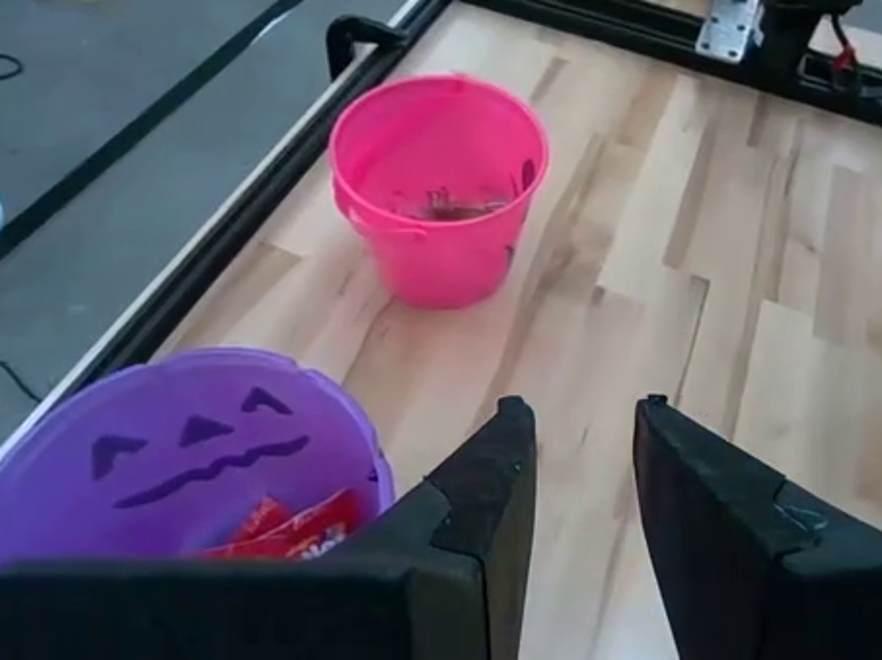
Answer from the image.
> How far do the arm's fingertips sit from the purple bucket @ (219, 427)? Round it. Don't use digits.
Thirty centimetres.
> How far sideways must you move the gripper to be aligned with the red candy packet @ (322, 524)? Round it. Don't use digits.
Thirteen centimetres left.
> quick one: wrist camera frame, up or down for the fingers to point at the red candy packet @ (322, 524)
Down.
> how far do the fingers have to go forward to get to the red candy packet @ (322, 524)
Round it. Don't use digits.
Twenty-one centimetres.
